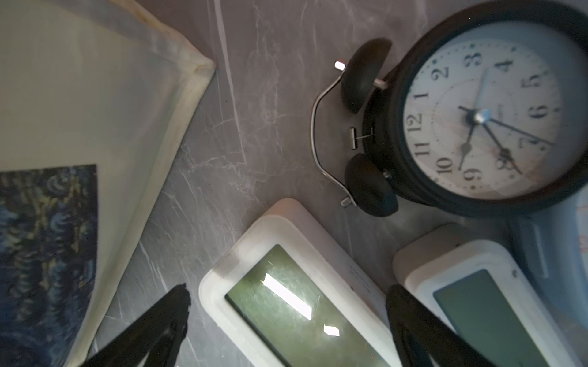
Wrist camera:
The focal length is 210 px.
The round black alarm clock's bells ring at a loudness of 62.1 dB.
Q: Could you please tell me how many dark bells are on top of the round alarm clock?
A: Two bells
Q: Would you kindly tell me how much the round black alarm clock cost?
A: I'm sorry, but I can't tell the clock's price from a photo.
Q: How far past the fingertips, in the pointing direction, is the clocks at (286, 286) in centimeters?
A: 0.9
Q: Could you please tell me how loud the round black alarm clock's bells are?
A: 62.1 dB
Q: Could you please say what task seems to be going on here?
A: Possibly picking up a white device
